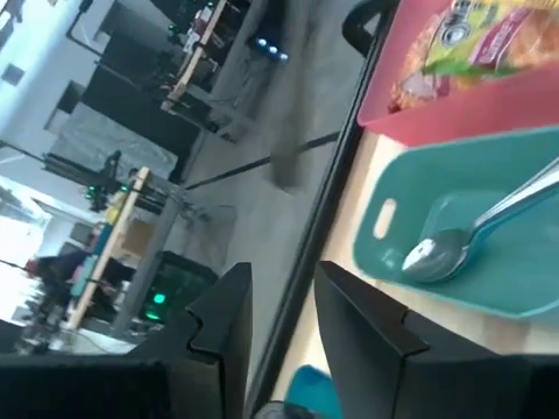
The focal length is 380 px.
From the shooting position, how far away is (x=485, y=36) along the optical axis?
0.938ft

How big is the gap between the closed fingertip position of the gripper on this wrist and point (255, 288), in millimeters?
2317

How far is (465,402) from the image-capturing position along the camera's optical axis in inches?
1.80

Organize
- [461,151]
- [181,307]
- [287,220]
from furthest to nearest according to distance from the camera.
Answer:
[181,307] > [287,220] > [461,151]

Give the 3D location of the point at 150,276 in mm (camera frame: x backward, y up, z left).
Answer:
(-2596, -472, 908)

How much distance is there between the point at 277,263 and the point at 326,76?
59.37 inches

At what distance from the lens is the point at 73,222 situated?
3.47 meters

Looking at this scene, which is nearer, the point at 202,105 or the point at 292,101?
the point at 292,101

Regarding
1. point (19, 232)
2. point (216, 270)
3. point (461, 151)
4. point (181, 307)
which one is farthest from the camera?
point (19, 232)

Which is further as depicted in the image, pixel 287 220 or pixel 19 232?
pixel 19 232

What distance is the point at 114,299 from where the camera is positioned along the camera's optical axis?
8.366 feet

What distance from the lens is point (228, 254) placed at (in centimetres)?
295.7

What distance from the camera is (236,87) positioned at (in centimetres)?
351.4

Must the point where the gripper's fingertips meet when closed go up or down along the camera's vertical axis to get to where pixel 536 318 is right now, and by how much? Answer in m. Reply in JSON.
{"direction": "down", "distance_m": 0.031}

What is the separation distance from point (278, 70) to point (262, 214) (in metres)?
1.74

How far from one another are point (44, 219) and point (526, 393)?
3990 mm

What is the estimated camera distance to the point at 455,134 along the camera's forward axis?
0.32 metres

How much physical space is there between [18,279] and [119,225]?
1.34 meters

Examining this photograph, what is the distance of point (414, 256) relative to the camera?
0.29 m

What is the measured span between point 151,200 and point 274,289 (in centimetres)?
131.3

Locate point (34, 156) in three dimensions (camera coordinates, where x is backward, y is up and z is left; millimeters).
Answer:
(-3364, 497, 2295)

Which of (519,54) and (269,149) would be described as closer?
(519,54)

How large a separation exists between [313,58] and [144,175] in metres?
1.73

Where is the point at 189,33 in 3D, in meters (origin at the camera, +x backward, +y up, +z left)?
(-3.515, 1.667, 0.856)

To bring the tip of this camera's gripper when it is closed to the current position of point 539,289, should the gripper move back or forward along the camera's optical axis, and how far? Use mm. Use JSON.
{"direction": "forward", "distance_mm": 123}

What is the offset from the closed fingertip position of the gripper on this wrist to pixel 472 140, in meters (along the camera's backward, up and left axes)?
(-0.142, 0.065, -0.121)

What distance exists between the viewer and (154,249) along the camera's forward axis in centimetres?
269.3
